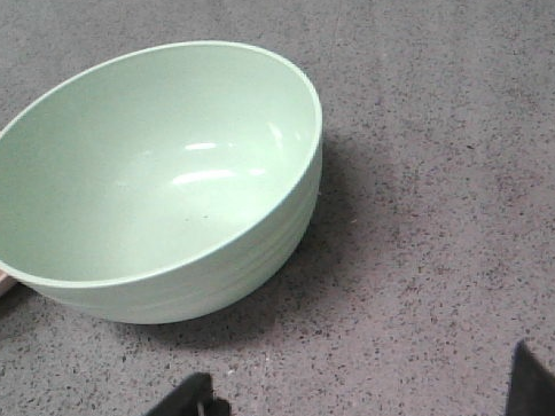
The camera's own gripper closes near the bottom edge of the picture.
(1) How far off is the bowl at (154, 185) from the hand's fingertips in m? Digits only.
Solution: 0.33
